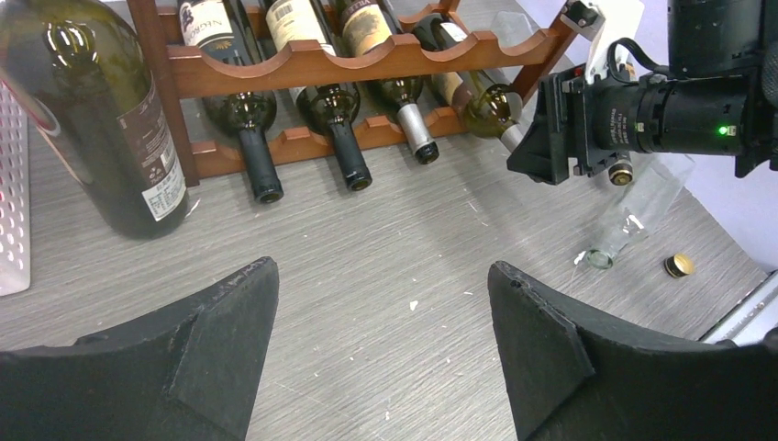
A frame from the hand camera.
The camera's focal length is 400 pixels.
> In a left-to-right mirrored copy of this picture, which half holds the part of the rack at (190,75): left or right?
right
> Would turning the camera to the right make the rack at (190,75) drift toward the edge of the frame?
yes
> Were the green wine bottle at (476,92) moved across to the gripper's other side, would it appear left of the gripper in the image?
yes
